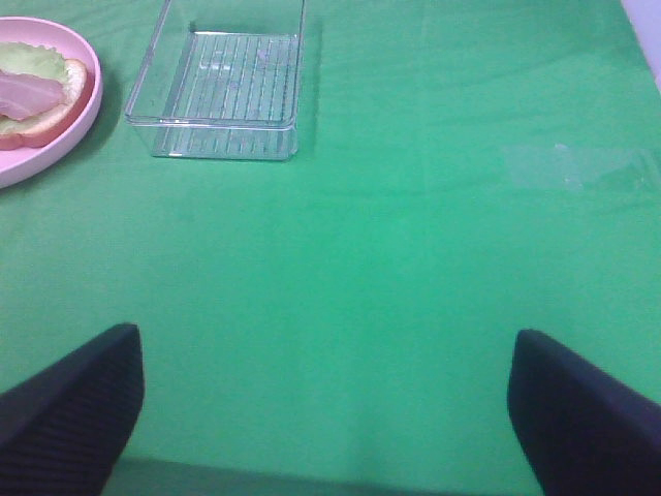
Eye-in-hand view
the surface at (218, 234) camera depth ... 38.9 cm
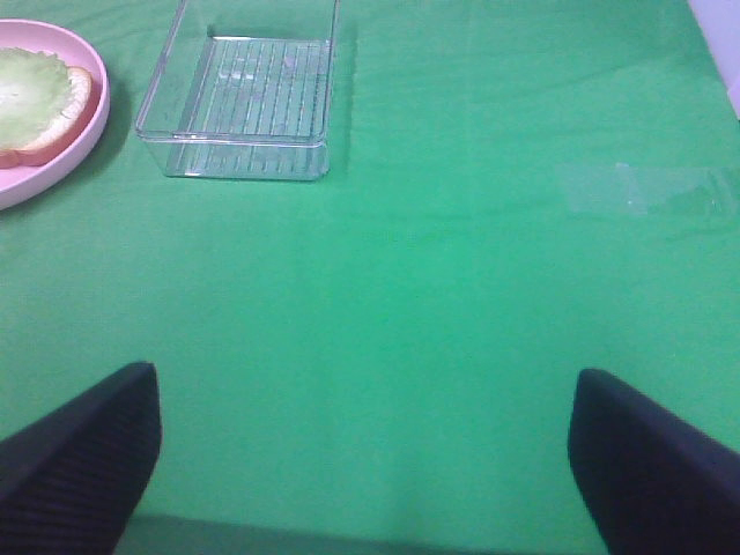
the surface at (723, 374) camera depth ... 34.5 cm
